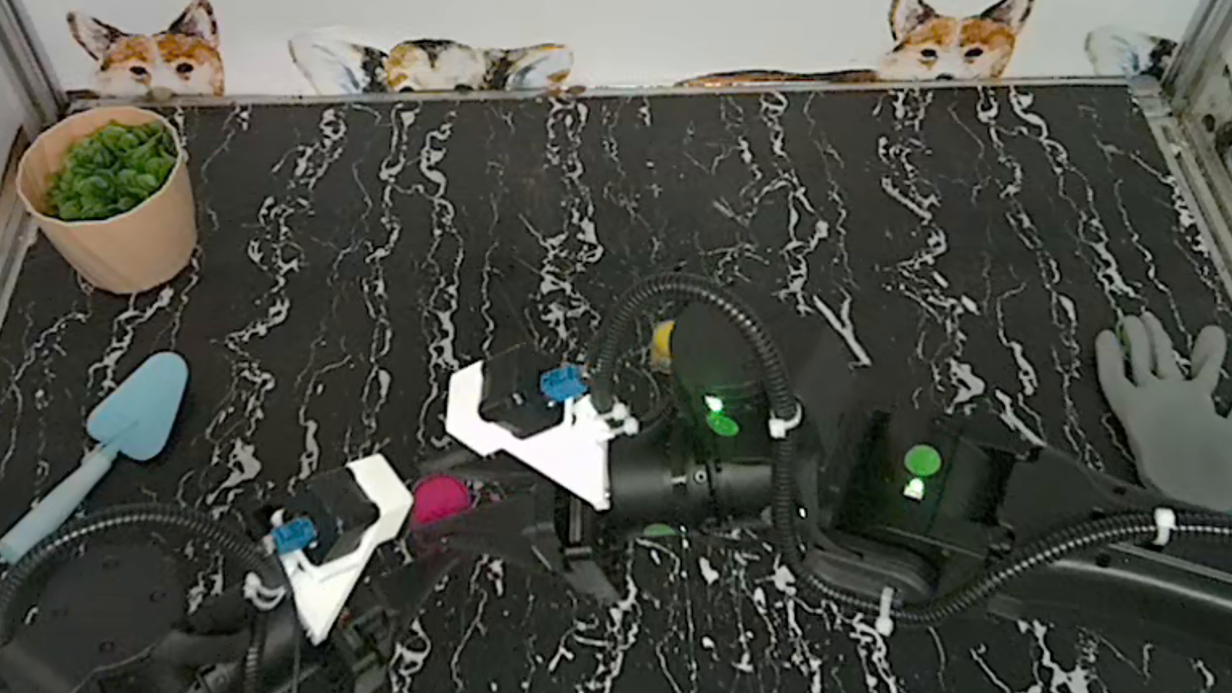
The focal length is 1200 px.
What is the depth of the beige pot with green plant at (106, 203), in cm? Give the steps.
Physical span ≈ 16.9 cm
Edges: (93, 109), (119, 297)
Apparent span = sqrt((119 - 93)^2 + (297 - 109)^2) = 190 px
Depth = focal length * physical span / apparent span = 1200 * 16.9 / 190 = 106.7 cm
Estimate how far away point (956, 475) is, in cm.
52.8
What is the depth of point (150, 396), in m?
1.007
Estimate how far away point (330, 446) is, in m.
0.982
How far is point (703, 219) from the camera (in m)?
1.144
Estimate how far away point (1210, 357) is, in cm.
101.1
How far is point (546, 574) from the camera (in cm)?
58.9
